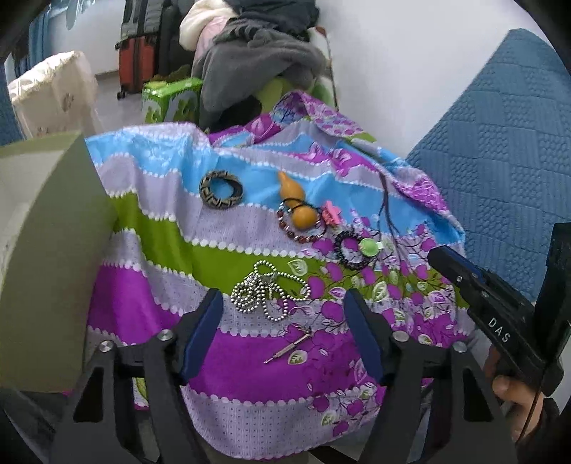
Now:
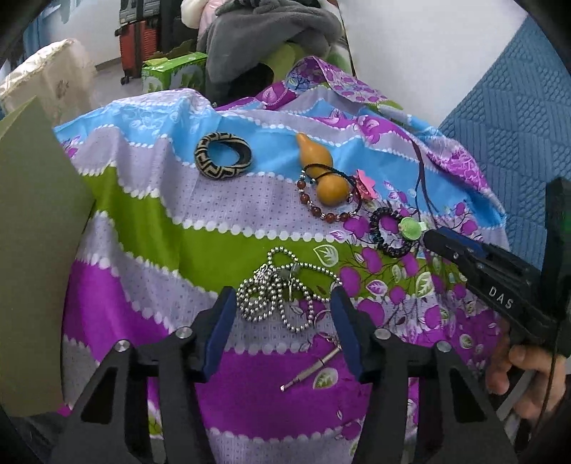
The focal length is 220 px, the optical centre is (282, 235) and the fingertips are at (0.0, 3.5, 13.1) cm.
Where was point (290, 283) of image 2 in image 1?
[271, 286]
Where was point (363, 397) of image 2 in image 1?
[329, 376]
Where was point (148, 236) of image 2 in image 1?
[167, 249]
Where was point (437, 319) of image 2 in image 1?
[391, 319]
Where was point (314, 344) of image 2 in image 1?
[288, 332]
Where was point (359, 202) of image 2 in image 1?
[325, 227]
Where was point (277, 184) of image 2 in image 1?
[262, 213]
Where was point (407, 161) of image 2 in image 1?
[372, 191]
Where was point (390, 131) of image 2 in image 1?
[359, 164]
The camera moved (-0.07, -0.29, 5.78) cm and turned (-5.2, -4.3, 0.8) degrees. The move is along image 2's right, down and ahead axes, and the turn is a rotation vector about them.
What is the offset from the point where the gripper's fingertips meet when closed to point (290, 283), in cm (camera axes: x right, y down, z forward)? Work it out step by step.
In image 1: (271, 286)
Lens distortion: too large to triangulate
Depth by eye ≈ 14.4 cm
Right of the camera = (x - centre x) * depth / focal length = (290 - 282) * 14.4 / 220 = 0.5 cm
Down from the camera = (y - centre y) * depth / focal length = (283 - 235) * 14.4 / 220 = 3.1 cm
Offset = (right, down, depth) - fingertips = (0.5, 3.1, 14.4) - (0.0, 3.5, 13.1) = (0.5, -0.4, 1.3) cm
Between the fingers? maybe
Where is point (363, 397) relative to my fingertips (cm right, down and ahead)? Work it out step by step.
In image 1: (329, 376)
Lens distortion: too large to triangulate
Depth by eye ≈ 11.4 cm
Right of the camera ≈ 5.6 cm
Down from the camera ≈ 11.3 cm
Offset = (right, down, depth) - fingertips = (5.6, 11.3, 11.4) - (0.0, 3.5, 13.1) = (5.6, 7.8, -1.7) cm
Between the fingers? no
